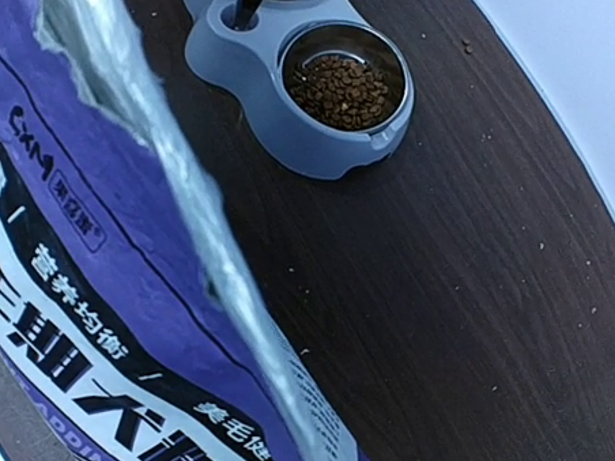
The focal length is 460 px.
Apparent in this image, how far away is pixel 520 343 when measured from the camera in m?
0.428

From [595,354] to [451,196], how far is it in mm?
267

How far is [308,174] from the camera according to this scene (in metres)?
0.402

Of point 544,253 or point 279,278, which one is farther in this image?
point 544,253

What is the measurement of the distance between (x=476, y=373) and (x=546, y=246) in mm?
176

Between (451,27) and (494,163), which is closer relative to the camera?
(494,163)

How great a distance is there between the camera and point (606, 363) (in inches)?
18.24

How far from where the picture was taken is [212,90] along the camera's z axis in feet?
1.312

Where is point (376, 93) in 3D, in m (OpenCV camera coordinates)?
(0.064, -0.129, 0.417)

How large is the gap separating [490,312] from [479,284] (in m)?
0.029

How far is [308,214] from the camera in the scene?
0.394m

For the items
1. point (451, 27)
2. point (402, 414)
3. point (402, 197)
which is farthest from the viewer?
point (451, 27)

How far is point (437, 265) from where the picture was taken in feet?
1.379

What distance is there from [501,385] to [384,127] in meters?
0.272

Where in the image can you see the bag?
(7,197)

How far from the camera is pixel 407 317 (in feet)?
1.299

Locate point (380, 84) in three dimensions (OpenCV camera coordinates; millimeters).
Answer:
(68, -138, 419)

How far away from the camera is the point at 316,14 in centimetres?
39.7
